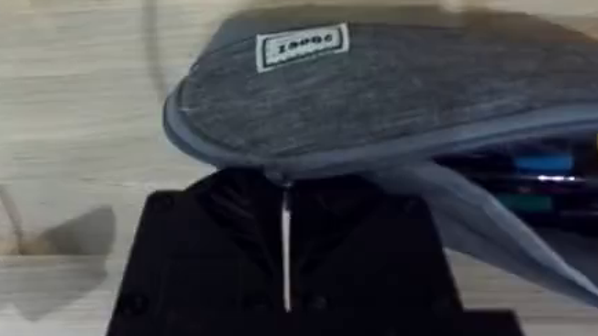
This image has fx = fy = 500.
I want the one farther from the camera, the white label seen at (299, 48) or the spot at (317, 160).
The white label seen at (299, 48)
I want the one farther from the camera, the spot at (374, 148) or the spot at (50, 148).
The spot at (50, 148)
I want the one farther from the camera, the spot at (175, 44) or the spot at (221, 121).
The spot at (175, 44)
